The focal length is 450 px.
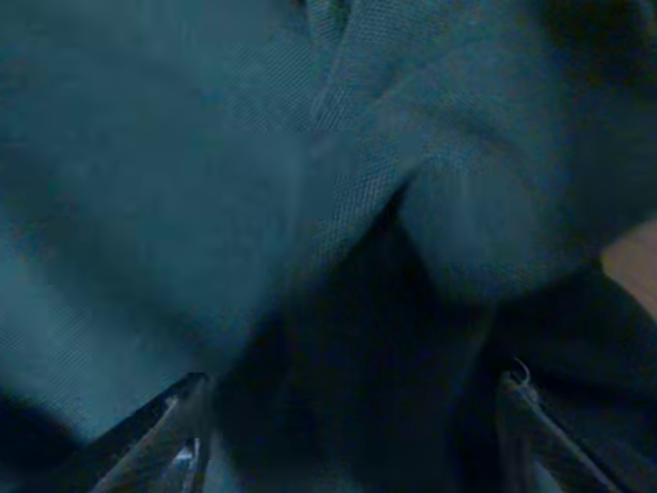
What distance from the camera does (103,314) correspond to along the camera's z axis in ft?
0.398

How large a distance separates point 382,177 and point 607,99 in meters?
0.066

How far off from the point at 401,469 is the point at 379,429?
1.2 cm

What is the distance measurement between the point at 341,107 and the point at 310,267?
0.044 metres

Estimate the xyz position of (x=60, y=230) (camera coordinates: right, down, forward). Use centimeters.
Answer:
(-7.3, -0.4, 12.5)

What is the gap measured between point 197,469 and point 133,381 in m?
0.039

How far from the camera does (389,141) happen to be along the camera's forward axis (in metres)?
0.117

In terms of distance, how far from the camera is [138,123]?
126 millimetres

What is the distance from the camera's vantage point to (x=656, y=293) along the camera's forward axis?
0.382ft

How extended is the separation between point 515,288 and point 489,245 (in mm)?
13

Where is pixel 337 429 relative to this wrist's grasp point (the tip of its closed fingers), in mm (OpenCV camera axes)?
(-2, 13, 20)

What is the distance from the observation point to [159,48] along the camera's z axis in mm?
125

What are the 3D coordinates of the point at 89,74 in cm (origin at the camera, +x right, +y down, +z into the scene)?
(-6.7, -4.8, 12.7)

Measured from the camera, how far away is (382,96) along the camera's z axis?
12.1cm

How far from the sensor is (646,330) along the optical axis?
114 millimetres

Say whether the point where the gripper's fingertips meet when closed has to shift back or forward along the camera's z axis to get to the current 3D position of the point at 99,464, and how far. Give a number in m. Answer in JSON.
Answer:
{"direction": "back", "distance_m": 0.032}

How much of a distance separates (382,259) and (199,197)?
5.3cm

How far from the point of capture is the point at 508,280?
0.366 ft

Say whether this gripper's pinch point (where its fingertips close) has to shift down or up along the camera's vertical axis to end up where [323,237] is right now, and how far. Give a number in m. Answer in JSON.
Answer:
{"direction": "up", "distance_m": 0.037}

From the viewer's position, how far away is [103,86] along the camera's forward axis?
0.127 meters

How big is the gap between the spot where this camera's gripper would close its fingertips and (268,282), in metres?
0.040

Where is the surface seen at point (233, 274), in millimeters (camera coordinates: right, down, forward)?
(-25, 8, 121)
